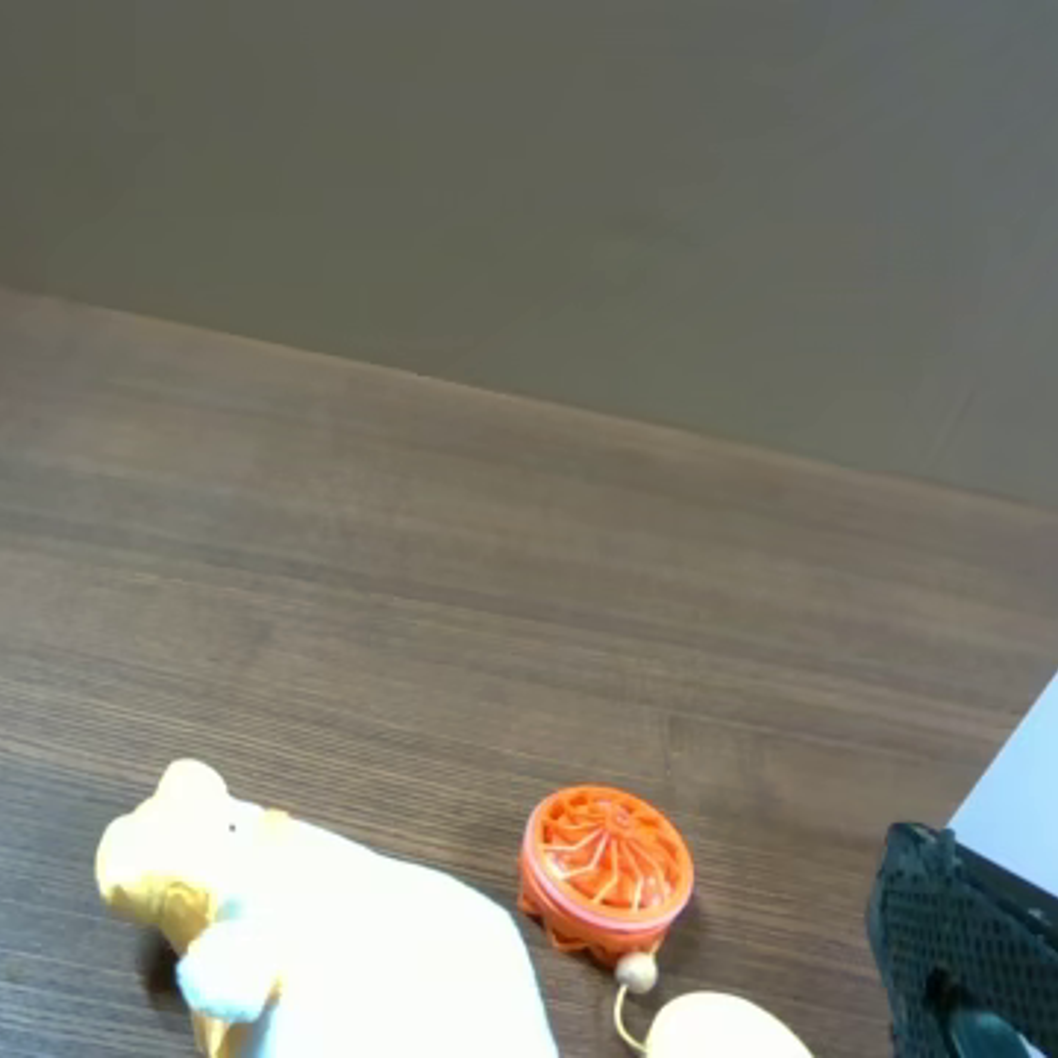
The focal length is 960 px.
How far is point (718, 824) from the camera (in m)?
0.34
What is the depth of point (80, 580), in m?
0.40
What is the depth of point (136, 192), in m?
0.59
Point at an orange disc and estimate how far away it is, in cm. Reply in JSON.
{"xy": [603, 850], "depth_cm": 28.9}
